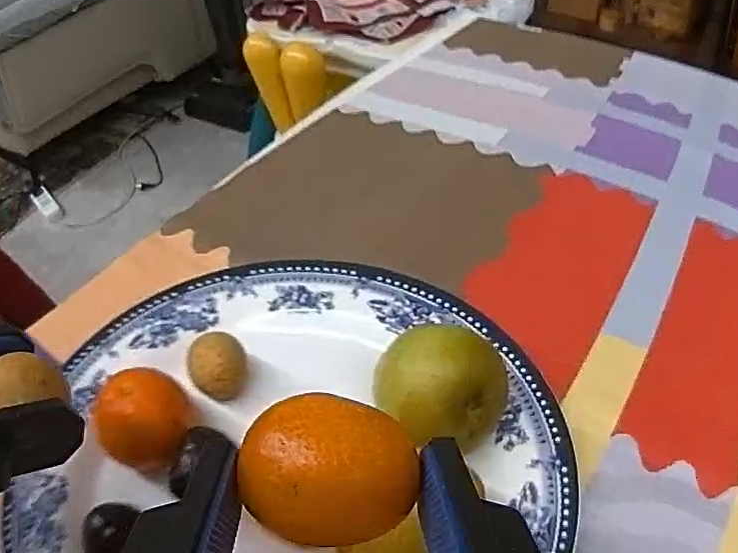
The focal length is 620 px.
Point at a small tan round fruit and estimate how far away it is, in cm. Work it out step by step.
Pixel: (216, 361)
Edge pixels: (217, 332), (217, 400)
Apparent span = 400 - 332 = 68 px
True span ≈ 2.8 cm
Depth = focal length · true span / apparent span = 620 · 2.8 / 68 = 25.5 cm
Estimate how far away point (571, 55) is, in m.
0.502
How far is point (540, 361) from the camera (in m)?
0.259
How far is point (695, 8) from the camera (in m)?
0.986
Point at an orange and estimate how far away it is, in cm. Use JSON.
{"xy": [327, 469], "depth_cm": 10.2}
